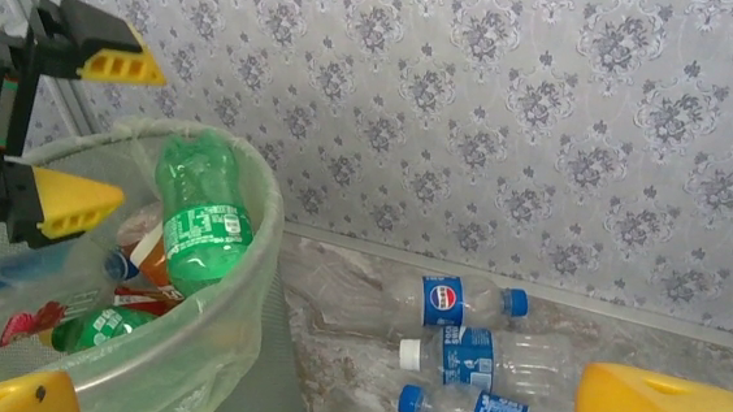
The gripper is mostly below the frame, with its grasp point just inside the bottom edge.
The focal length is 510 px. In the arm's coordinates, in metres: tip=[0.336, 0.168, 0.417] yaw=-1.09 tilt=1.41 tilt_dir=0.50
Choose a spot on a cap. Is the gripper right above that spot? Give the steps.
Cap: at (411, 400)
Where the gripper would land: below the image
Gap right in the image ≈ 0.040 m
Gap up in the image ≈ 0.227 m
Image right, in the arm's axes = (cos(yaw), sin(yaw)) = (cos(-1.09), sin(-1.09)) = (0.462, -0.887)
Image up, in the arm's axes = (-sin(yaw), cos(yaw)) = (0.887, 0.462)
Move = gap right * image right + gap up * image up = 0.040 * (0.462, -0.887) + 0.227 * (0.887, 0.462) = (0.220, 0.069) m
Target = tip + move = (0.336, 0.168) + (0.220, 0.069) = (0.556, 0.237) m
Distance to move = sqrt(0.220^2 + 0.069^2) = 0.231 m
Lined up (within 0.02 m)? 0.231 >= 0.02, so no
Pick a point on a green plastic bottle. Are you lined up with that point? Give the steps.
Green plastic bottle: at (208, 233)
Where the gripper would land: below the image
Gap right in the image ≈ -0.090 m
Gap up in the image ≈ 0.207 m
Image right, in the arm's axes = (cos(yaw), sin(yaw)) = (cos(-1.09), sin(-1.09)) = (0.462, -0.887)
Image up, in the arm's axes = (-sin(yaw), cos(yaw)) = (0.887, 0.462)
Move = gap right * image right + gap up * image up = -0.090 * (0.462, -0.887) + 0.207 * (0.887, 0.462) = (0.142, 0.175) m
Target = tip + move = (0.336, 0.168) + (0.142, 0.175) = (0.478, 0.343) m
Distance to move = sqrt(0.142^2 + 0.175^2) = 0.225 m
Lined up (within 0.02 m)? 0.225 >= 0.02, so no
